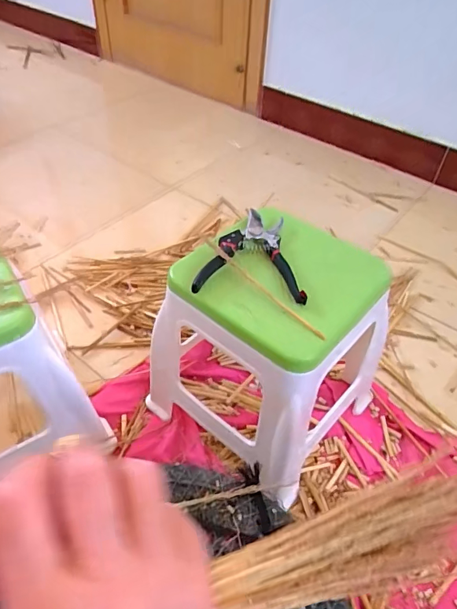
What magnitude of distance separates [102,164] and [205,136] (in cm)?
39.8

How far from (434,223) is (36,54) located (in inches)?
80.83

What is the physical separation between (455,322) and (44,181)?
1.481 metres

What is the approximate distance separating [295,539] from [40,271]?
90.1 cm

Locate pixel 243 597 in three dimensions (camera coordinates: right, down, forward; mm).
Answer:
(10, 196, 294)

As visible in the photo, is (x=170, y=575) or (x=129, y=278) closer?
(x=170, y=575)

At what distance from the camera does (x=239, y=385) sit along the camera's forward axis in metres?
0.838

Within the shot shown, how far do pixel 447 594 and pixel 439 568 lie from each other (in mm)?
33

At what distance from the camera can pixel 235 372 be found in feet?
2.829

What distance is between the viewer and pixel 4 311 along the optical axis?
535 millimetres

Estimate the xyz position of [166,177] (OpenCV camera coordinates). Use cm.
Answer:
(-22.2, -45.3, 157.1)

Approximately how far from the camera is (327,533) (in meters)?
0.323

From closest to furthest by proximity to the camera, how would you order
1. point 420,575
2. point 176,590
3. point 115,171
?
1. point 176,590
2. point 420,575
3. point 115,171

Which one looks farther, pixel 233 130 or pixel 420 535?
pixel 233 130

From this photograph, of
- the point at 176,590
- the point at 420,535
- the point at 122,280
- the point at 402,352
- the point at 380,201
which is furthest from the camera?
the point at 380,201

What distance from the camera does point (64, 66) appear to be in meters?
2.171

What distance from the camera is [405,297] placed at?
1.025m

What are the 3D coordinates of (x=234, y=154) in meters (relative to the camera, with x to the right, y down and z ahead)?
(0.020, -0.500, 1.466)

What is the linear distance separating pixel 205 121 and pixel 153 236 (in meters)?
0.569

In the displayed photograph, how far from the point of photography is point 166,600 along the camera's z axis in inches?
6.27

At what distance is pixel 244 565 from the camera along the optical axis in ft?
1.002

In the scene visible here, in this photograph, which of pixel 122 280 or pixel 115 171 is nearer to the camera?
pixel 122 280

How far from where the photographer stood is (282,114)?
1.558 m
